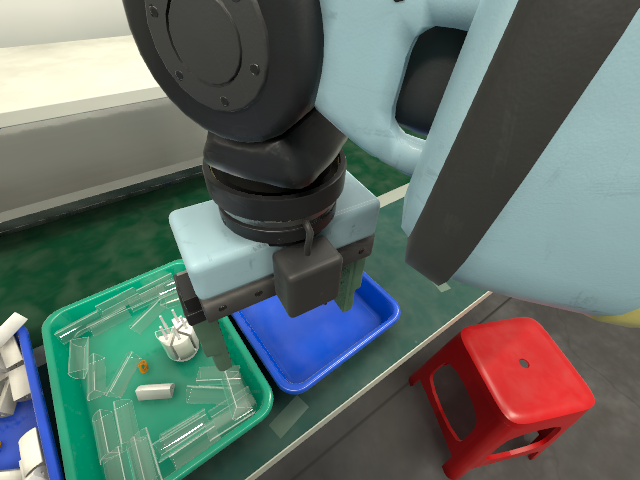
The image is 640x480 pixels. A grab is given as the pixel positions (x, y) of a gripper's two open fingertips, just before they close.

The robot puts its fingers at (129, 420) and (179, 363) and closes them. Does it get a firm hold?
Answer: No

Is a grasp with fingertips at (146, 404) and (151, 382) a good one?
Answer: Yes

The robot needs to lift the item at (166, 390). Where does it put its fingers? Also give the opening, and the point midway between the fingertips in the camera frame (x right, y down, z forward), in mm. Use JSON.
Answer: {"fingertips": [[127, 389], [184, 391]], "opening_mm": 73, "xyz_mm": [-214, 196, 422]}

